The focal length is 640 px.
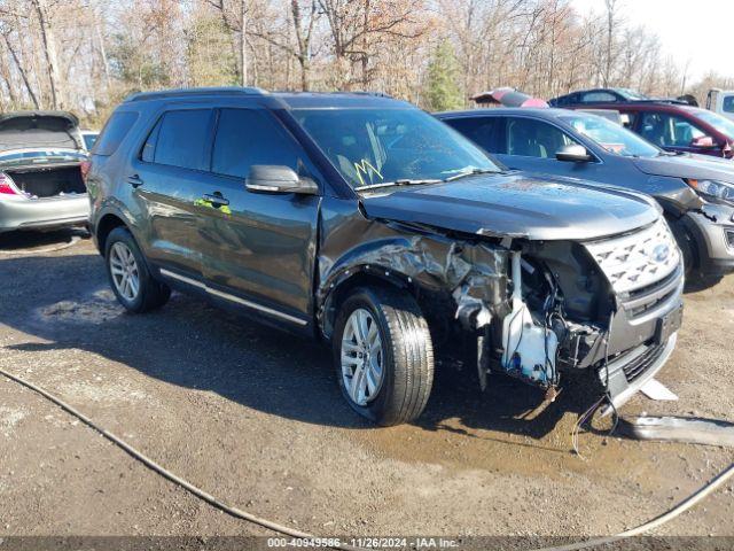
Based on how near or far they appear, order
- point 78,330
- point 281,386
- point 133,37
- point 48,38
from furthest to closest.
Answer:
point 133,37 → point 48,38 → point 78,330 → point 281,386

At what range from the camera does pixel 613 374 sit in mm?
3264

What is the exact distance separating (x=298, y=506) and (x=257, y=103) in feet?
8.78

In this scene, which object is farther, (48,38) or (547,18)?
(547,18)

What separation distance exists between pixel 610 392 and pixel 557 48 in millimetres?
30439

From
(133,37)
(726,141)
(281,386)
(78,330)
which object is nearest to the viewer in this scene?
(281,386)

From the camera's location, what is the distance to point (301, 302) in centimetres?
408

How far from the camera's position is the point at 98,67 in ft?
134

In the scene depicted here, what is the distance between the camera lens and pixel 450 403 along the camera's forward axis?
3.95 m

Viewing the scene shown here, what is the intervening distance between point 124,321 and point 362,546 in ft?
12.3

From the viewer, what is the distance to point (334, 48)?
22812 mm

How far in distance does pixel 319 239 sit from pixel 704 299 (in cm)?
424

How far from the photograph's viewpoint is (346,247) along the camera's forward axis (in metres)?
3.69

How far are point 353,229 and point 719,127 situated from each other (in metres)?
8.12

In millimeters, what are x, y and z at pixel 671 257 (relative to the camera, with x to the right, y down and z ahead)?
(1737, -101, 3672)

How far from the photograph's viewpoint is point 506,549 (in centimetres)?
269

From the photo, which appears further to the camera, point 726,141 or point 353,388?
point 726,141

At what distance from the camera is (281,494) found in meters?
3.10

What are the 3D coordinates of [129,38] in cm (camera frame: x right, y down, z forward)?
(-1353, -1346, 3659)

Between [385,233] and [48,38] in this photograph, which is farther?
[48,38]

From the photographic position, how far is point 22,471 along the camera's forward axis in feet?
11.0

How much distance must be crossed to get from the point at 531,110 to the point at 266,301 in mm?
4488

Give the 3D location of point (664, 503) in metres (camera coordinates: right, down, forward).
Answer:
(1.38, 1.06, 2.99)
